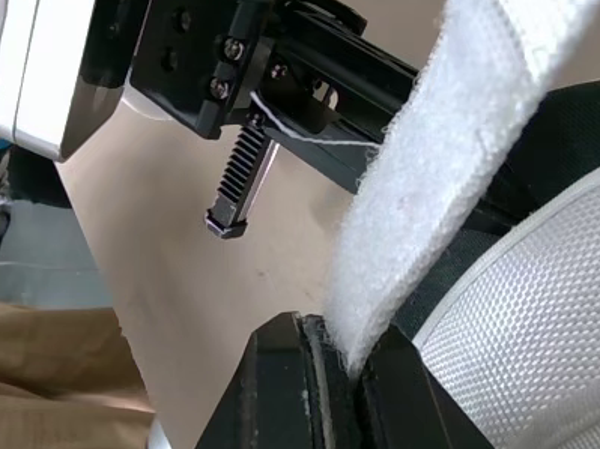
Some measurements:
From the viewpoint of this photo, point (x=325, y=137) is 6.1 in away.
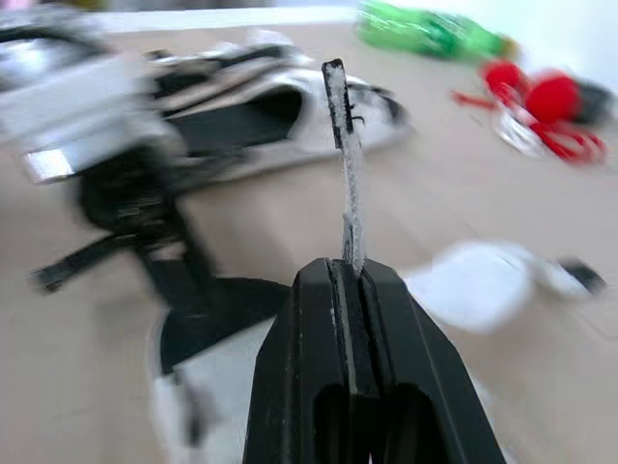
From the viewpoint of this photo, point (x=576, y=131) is 17.6 in away.
